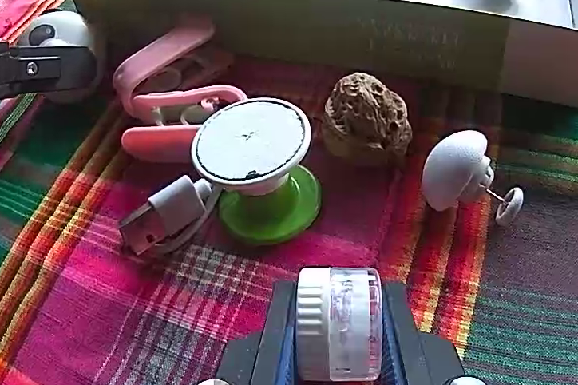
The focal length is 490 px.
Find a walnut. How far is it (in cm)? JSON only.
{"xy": [365, 118], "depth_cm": 14.5}
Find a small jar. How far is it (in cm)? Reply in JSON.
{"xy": [338, 302], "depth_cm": 10.4}
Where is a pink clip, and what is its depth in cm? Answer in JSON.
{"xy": [174, 64], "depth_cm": 18.4}
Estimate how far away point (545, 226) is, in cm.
14.4
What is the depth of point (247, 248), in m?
0.149
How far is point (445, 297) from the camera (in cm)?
13.3
